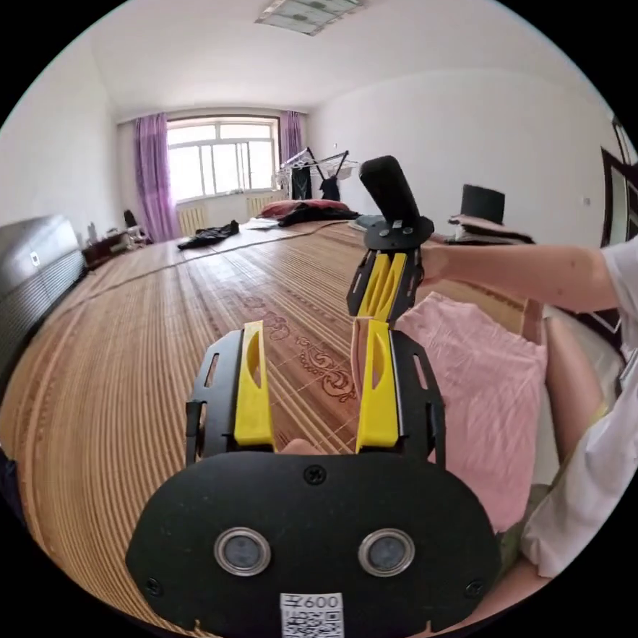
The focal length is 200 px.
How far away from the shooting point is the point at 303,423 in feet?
0.935

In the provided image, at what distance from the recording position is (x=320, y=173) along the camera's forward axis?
3020mm

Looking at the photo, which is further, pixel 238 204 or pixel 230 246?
pixel 238 204

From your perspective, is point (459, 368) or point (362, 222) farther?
point (362, 222)

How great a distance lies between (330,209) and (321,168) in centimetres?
269.9

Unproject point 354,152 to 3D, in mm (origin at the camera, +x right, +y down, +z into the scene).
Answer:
(735, -3392, 3308)

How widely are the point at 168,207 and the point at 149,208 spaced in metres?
0.395

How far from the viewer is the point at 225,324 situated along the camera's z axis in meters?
0.497

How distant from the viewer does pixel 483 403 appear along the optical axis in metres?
0.281

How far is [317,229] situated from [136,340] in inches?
46.45

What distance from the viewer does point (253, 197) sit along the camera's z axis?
4.160 metres

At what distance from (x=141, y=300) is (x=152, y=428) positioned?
1.925 ft

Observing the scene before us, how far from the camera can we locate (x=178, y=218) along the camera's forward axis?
337.5 centimetres

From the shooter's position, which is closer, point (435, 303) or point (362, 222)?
point (435, 303)

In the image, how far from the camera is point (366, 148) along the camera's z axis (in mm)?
3075

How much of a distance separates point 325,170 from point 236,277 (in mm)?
3773

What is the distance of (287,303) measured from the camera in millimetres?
573

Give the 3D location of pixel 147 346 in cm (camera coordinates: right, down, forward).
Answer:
(-44.3, 7.1, 41.4)

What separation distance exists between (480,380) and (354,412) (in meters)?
0.272

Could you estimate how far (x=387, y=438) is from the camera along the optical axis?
0.064 m

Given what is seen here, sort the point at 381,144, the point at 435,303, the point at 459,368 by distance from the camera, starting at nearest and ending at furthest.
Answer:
the point at 459,368 < the point at 435,303 < the point at 381,144

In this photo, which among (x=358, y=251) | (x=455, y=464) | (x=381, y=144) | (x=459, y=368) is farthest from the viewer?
(x=381, y=144)

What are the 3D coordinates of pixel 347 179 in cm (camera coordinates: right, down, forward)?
(60.6, -294.7, 372.0)
